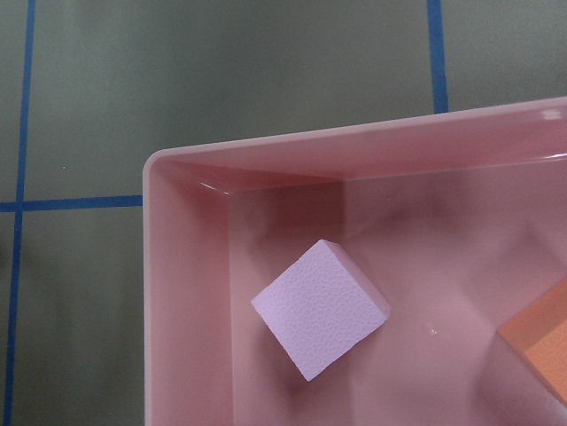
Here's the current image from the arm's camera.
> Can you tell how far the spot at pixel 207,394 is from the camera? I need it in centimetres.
29.0 cm, roughly.
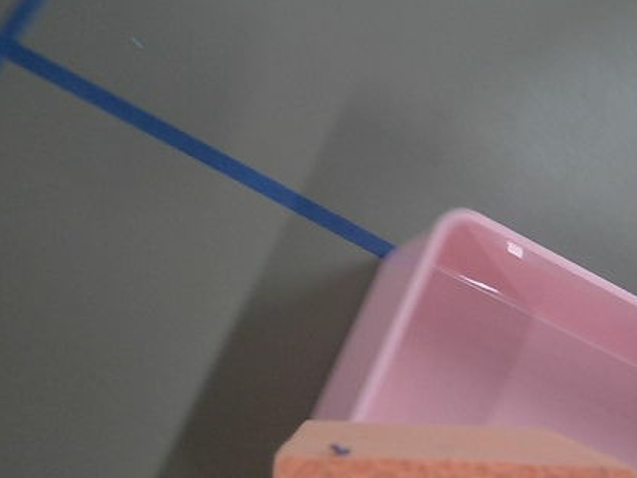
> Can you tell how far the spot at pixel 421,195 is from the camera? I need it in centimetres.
41.5 cm, roughly.
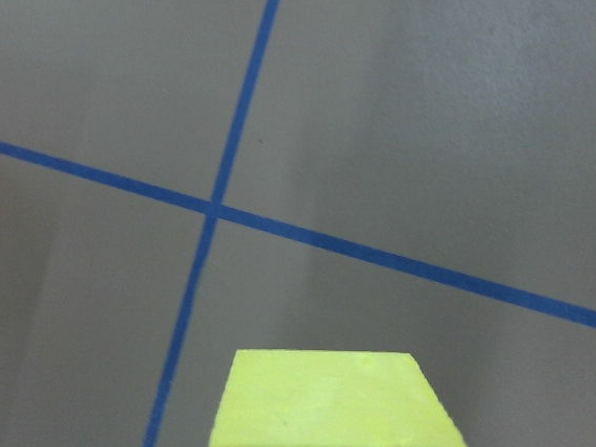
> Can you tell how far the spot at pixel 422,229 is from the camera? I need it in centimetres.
32.7 cm, roughly.
